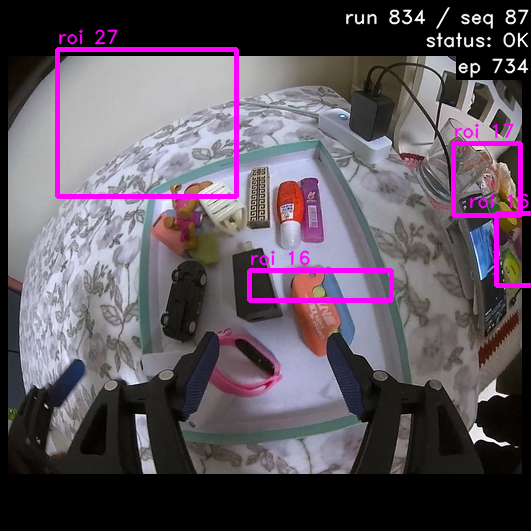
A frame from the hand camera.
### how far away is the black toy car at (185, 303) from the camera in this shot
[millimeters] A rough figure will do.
Roughly 167 millimetres.

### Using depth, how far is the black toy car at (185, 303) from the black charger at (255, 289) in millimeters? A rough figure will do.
Roughly 69 millimetres.

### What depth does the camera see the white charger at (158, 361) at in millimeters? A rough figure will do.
Roughly 135 millimetres.

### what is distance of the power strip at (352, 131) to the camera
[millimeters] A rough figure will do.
Roughly 214 millimetres.

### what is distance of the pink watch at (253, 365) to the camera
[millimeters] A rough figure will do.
Roughly 163 millimetres.

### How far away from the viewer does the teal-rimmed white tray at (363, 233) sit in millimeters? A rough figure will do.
Roughly 174 millimetres.

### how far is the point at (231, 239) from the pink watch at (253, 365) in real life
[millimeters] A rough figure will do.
Roughly 128 millimetres.

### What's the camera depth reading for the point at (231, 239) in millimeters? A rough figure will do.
Roughly 211 millimetres.

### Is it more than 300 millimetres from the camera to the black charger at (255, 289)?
Nope.

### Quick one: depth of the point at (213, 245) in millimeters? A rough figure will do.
Roughly 200 millimetres.

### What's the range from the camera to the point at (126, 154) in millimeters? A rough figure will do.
Roughly 362 millimetres.

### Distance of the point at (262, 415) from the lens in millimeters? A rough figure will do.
Roughly 145 millimetres.

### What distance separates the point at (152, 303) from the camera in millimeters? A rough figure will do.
Roughly 191 millimetres.

